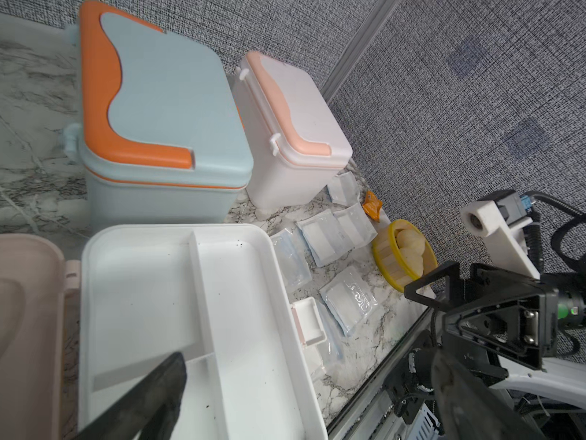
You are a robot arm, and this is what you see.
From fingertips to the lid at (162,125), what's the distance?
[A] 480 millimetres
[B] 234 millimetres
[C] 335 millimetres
[B]
